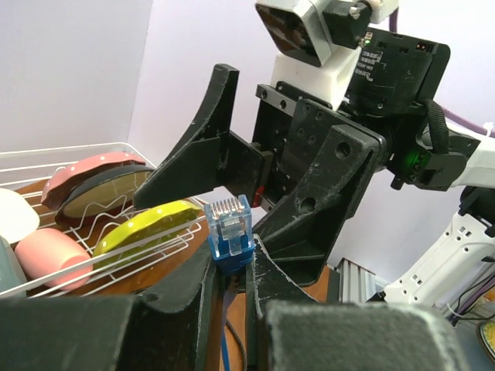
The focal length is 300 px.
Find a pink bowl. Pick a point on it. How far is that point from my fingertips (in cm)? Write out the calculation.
Where the fingertips would meet: at (235, 237), depth ≈ 14.8 cm
Pink bowl: at (67, 178), depth ≈ 49.5 cm
Forward = object depth − fingertip depth = 49.5 − 14.8 = 34.7 cm
Right of the fingertips ≈ -29.8 cm
Down from the fingertips ≈ -4.1 cm
Distance = √(forward² + right² + down²) = √(34.7² + (-29.8)² + (-4.1)²) = 45.9 cm
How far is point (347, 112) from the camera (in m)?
0.241
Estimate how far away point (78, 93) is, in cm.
67.9
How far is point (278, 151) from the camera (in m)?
0.223
